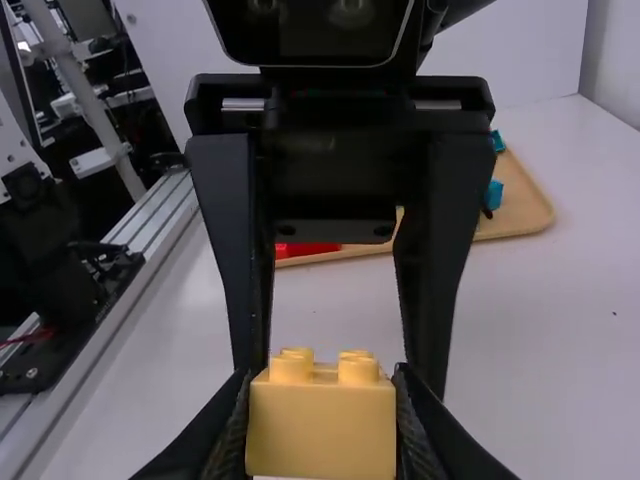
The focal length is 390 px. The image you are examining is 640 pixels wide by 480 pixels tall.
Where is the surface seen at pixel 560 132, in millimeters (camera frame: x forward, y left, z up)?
(598, -368, 173)

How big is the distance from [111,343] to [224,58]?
1.743ft

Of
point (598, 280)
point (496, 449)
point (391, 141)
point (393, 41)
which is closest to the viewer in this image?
point (393, 41)

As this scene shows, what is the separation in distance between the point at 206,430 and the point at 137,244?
55.5cm

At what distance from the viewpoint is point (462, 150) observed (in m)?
0.112

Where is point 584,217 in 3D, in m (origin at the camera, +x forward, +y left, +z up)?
(0.427, -0.289, 0.030)

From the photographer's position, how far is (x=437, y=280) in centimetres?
10.8

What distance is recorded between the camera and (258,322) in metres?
0.106

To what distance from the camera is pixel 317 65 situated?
11.0 cm

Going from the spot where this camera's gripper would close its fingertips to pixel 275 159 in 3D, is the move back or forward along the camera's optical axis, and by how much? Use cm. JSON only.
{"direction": "forward", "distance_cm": 3.5}

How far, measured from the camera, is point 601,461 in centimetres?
24.0

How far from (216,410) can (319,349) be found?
0.994 ft

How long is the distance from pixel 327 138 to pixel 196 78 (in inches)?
1.89

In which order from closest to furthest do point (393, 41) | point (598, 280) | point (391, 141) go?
point (393, 41)
point (391, 141)
point (598, 280)

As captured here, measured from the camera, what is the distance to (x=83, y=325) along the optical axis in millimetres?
409

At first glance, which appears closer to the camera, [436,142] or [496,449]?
[436,142]

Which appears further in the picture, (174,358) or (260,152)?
(174,358)

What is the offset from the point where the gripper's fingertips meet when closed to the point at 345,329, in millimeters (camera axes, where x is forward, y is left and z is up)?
(283, -23, -47)

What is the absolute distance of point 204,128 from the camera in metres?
0.126

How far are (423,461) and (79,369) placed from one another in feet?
1.370

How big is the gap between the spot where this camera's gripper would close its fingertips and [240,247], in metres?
0.043

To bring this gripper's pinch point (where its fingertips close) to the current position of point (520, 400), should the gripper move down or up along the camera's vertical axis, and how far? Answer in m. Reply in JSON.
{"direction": "down", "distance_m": 0.078}

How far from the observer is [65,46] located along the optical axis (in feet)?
2.983

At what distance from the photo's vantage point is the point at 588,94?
69.2cm

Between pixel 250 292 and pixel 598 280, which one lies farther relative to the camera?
pixel 598 280

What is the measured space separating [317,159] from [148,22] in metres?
0.729

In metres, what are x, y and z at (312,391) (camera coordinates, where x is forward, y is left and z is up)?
(0.081, 0.002, -0.031)
